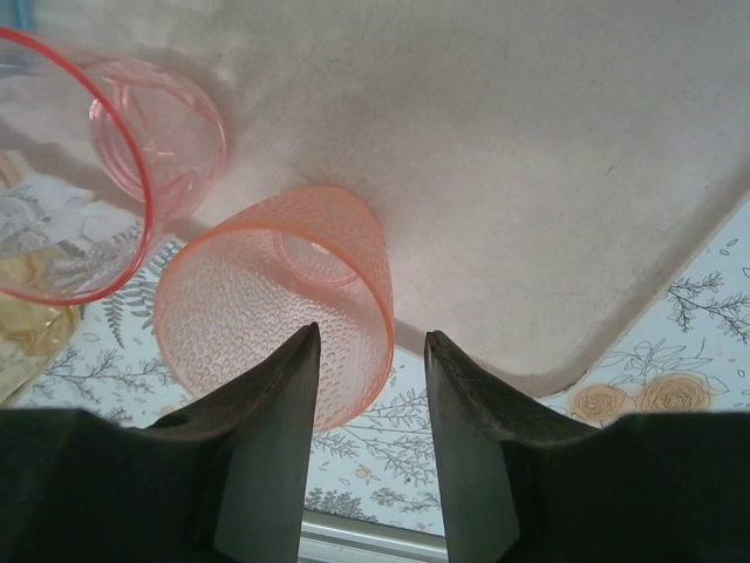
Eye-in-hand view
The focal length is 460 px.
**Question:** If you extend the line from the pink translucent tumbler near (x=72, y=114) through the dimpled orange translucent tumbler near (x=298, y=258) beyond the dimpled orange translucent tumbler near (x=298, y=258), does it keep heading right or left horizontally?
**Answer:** right

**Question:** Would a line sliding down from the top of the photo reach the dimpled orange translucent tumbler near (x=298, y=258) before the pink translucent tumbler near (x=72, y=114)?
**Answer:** no

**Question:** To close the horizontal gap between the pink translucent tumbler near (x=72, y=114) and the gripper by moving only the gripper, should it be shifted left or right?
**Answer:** left

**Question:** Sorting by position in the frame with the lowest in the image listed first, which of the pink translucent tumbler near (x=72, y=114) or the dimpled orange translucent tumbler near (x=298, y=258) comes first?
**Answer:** the dimpled orange translucent tumbler

